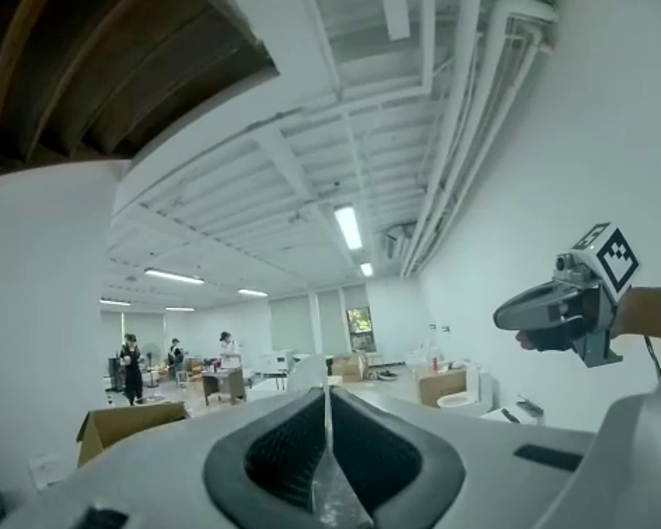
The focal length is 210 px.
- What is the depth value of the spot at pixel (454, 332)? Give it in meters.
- 3.150 m
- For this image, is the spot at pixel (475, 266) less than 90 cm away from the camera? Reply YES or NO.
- NO
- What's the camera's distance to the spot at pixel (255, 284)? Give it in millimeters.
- 4837 mm
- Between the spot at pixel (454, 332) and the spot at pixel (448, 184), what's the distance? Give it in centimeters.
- 251.2 cm
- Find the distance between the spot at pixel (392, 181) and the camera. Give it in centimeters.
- 223.4 cm
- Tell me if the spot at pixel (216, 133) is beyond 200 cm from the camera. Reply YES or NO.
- NO
